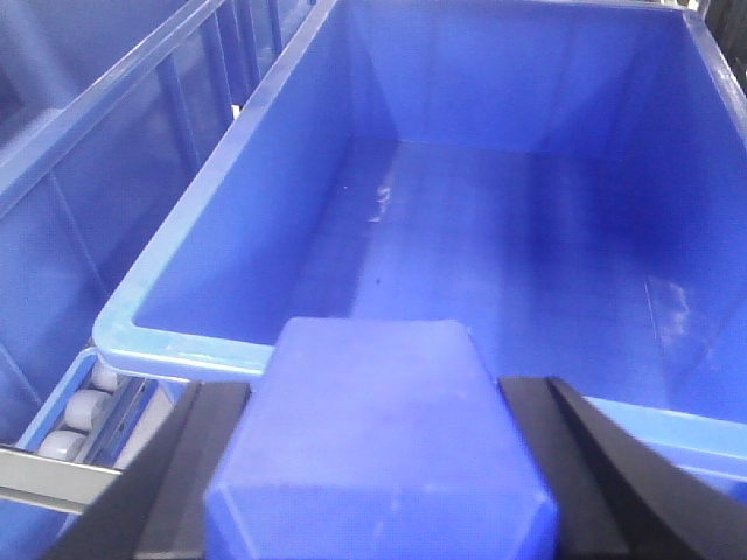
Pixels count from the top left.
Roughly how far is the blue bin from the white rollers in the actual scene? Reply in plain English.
It's about 22.7 cm.
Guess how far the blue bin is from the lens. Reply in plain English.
27.2 cm, roughly.
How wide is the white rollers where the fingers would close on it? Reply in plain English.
That'd be about 2.6 cm.
